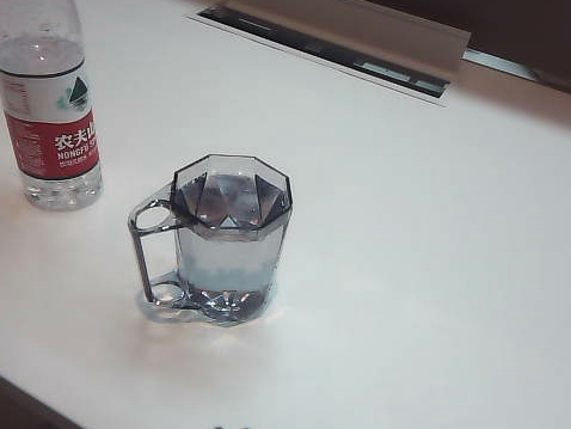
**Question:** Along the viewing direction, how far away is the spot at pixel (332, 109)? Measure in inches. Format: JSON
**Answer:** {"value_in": 26}

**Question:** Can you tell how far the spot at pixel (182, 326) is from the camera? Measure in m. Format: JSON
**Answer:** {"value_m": 0.39}

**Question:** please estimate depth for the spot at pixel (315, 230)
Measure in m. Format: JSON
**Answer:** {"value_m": 0.49}

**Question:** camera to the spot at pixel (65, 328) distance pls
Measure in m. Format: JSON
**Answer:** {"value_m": 0.38}

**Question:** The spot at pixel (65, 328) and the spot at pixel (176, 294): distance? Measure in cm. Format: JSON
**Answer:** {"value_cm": 8}

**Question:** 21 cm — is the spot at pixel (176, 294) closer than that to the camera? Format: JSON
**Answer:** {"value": false}

